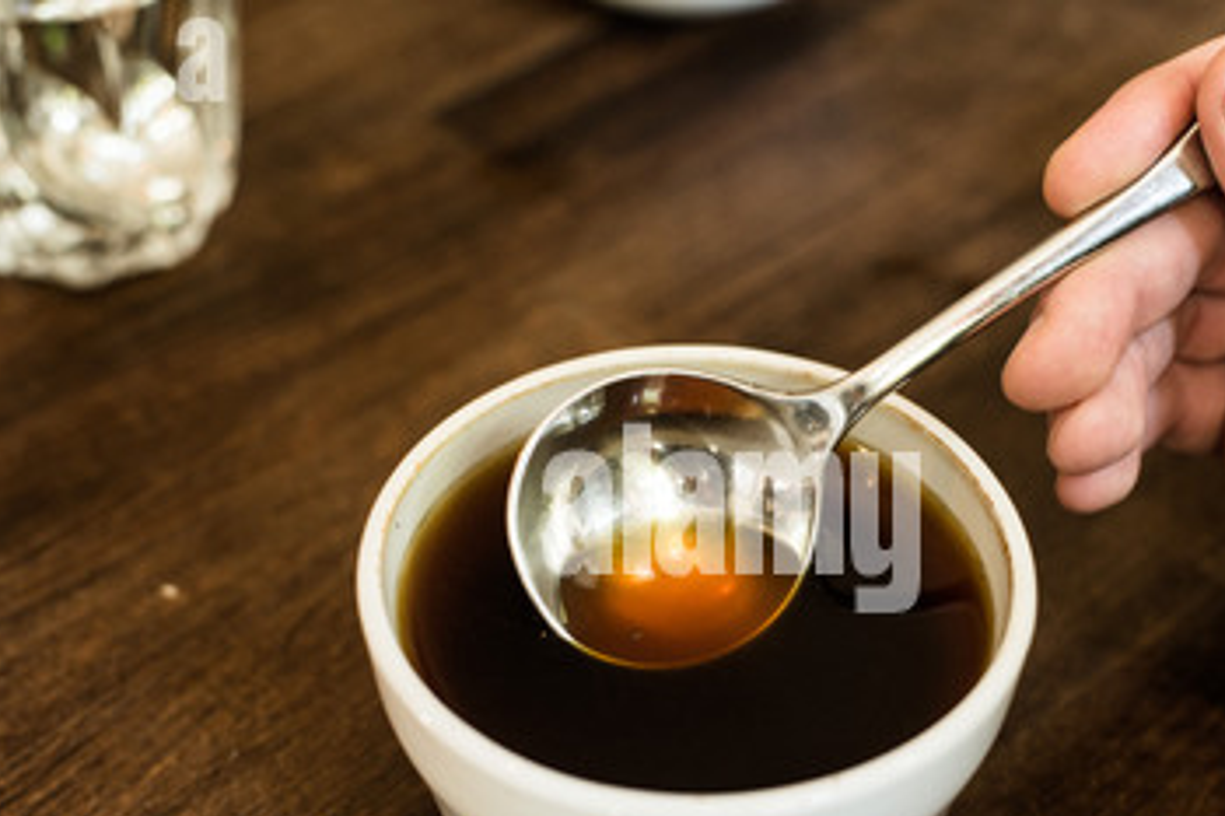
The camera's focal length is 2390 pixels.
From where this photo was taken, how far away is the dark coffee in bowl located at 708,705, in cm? 36.6 centimeters.
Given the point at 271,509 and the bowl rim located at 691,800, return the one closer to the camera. The bowl rim located at 691,800.
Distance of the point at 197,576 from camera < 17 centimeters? Nope.
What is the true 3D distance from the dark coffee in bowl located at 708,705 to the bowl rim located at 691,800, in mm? 49 millimeters.
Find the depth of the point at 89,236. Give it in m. 0.479 meters.
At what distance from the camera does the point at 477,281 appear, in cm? 48.1 centimeters.
